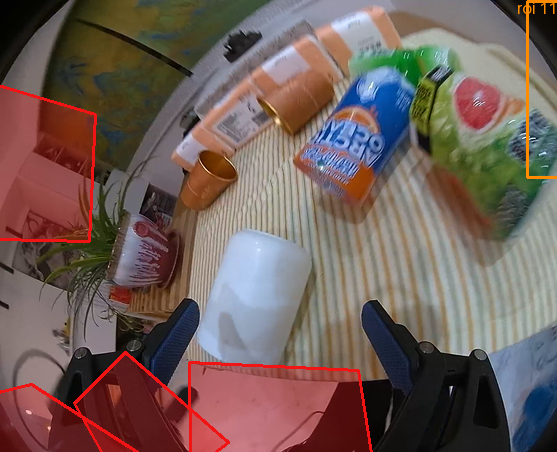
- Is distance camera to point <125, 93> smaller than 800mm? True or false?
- false
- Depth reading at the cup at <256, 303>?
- 145mm
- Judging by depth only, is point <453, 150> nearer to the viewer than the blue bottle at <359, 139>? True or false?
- true
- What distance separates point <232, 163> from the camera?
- 338mm
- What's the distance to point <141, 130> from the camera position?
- 1553mm
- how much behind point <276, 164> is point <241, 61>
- 445mm
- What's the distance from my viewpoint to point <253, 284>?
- 146mm
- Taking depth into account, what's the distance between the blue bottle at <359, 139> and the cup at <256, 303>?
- 135mm
